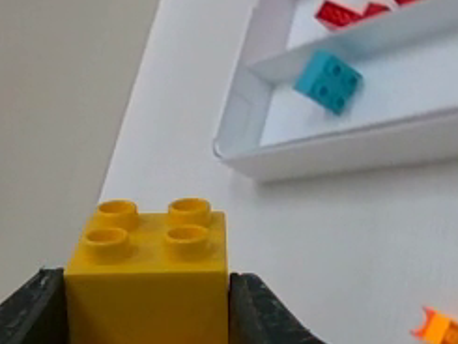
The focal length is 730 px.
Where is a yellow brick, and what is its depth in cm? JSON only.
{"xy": [144, 273], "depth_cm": 13.7}
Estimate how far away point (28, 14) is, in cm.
72.1
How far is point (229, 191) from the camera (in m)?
0.575
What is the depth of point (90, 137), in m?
0.755
